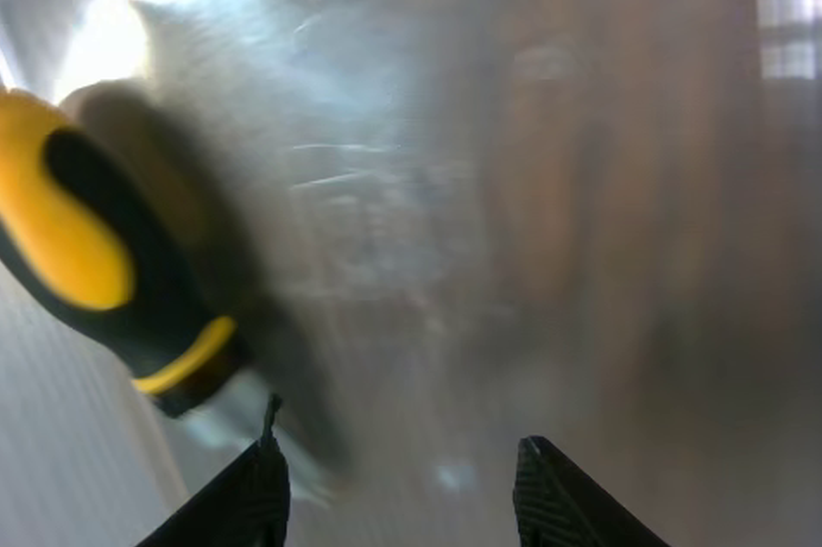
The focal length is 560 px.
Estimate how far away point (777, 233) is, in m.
0.121
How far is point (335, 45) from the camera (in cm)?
12.1
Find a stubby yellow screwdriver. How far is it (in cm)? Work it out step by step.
Location: (52, 204)
Opposite edges: (51, 313), (159, 224)
Span in pixels = √((159 - 51)² + (313 - 224)²) = 140 px
Physical span ≈ 2.7 cm
Depth = focal length × physical span / span in pixels = 560 × 2.7 / 140 = 10.8 cm
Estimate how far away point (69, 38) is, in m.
0.128
